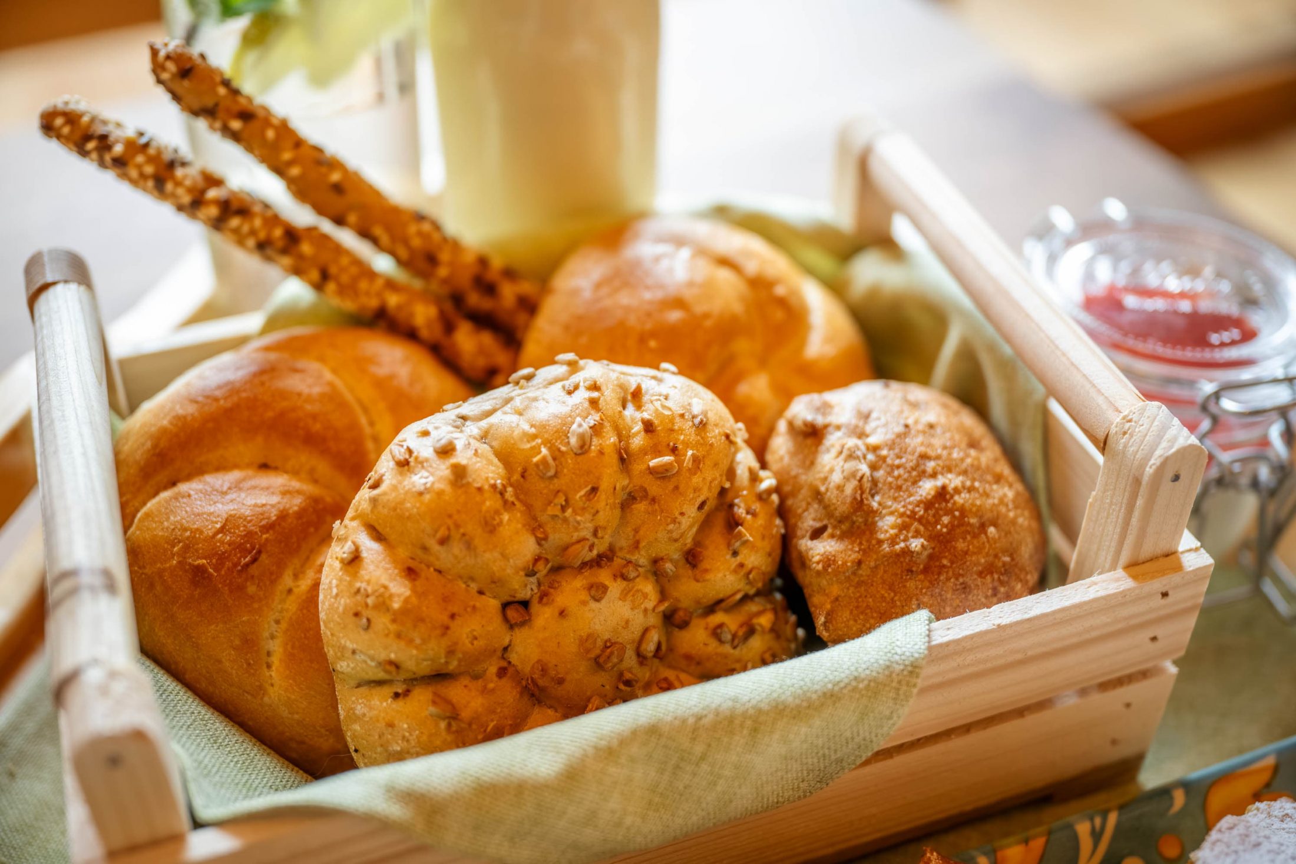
(1) What's the 3D distance the kaiser roll at pixel (261, 515) to the wooden crate handle at pixel (1044, 346)? (in inches)
Solution: 6.8 in
(2) How long is the golden brown bread roll at pixel (549, 561), as best you can tell? (in inches)
Solution: 3.7 in
